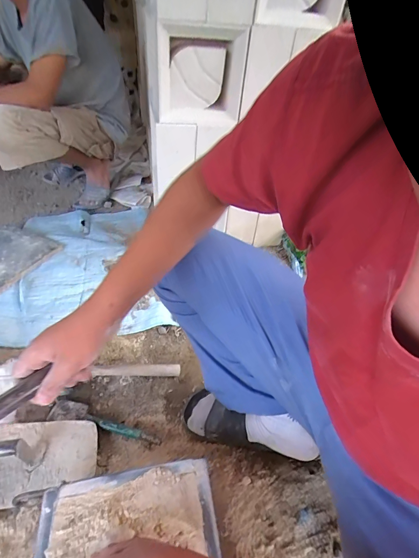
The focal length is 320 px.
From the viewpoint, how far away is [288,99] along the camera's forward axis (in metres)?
0.242

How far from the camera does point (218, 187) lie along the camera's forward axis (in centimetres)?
40.7

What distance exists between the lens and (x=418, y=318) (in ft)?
0.650

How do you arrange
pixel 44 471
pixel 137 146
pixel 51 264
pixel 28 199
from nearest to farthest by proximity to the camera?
1. pixel 44 471
2. pixel 51 264
3. pixel 28 199
4. pixel 137 146

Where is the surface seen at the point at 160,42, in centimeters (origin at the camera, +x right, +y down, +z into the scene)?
(-11.8, -56.9, 76.1)

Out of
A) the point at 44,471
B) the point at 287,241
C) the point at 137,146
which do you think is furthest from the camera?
the point at 137,146

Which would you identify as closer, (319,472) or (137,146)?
(319,472)

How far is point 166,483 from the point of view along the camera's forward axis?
0.475 metres

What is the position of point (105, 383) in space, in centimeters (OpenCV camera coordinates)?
(-23.8, 24.0, 72.6)

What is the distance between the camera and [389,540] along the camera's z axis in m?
0.334

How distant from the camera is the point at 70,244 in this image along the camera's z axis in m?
1.053

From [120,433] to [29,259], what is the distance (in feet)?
2.034

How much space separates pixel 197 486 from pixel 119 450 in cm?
21.4

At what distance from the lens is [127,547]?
38.2cm

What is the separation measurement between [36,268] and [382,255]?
98.1 centimetres

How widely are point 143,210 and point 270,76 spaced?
67.5 centimetres

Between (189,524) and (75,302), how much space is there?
2.107 ft

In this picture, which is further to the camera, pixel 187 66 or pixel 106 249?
pixel 106 249

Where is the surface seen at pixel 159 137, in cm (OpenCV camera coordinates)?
(-13.0, -36.6, 81.7)

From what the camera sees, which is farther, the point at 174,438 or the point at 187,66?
the point at 187,66

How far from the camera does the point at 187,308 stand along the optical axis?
556 mm

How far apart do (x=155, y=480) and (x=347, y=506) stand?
26.7 cm

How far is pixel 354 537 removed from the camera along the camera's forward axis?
13.73 inches
